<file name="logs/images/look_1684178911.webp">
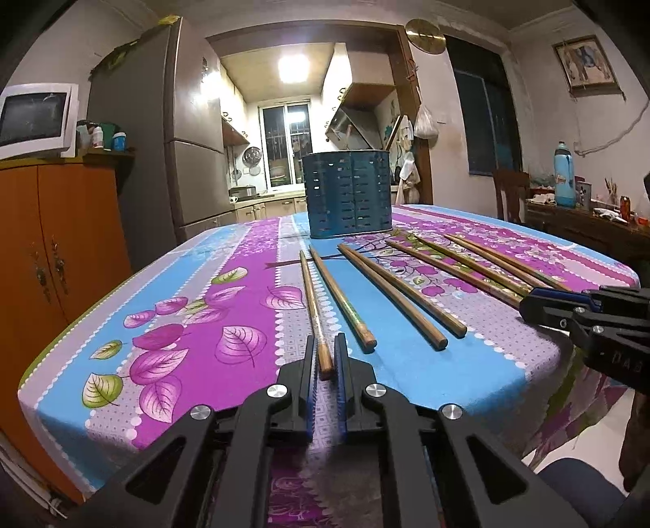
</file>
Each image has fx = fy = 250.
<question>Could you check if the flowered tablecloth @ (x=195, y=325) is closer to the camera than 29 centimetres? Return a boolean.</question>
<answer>True</answer>
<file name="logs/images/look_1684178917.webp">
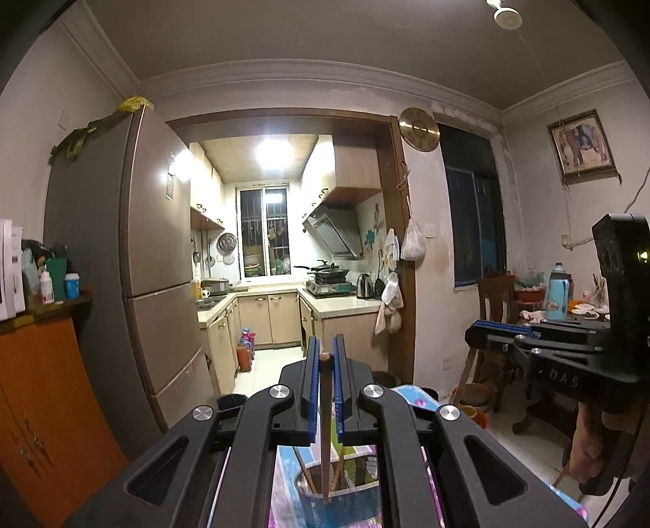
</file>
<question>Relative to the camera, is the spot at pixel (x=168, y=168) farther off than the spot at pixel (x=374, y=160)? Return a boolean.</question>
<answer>False</answer>
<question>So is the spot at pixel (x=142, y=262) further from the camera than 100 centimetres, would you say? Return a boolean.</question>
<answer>False</answer>
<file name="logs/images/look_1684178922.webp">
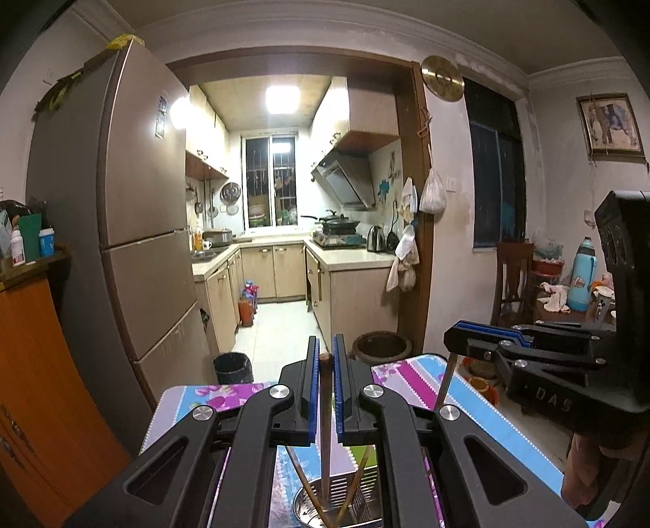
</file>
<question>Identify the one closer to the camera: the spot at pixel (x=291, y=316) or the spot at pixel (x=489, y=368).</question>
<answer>The spot at pixel (x=489, y=368).</answer>
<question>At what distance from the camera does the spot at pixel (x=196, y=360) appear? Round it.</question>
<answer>100 centimetres.</answer>
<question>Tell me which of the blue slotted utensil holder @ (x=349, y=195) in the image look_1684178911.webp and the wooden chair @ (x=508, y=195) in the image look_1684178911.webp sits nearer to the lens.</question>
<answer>The blue slotted utensil holder.</answer>
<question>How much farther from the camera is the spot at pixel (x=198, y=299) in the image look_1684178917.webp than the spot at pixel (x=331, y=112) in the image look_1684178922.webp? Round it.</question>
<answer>80 centimetres.</answer>
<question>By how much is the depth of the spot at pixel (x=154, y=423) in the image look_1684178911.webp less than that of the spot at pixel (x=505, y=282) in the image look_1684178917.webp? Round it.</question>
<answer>158 centimetres.</answer>
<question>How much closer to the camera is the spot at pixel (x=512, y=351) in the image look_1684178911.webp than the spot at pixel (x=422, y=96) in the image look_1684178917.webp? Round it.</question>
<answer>138 centimetres.</answer>
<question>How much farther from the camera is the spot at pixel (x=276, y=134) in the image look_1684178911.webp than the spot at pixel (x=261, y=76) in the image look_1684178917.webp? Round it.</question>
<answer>207 centimetres.</answer>
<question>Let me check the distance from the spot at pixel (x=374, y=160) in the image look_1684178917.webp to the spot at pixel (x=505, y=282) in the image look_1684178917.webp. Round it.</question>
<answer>144 centimetres.</answer>
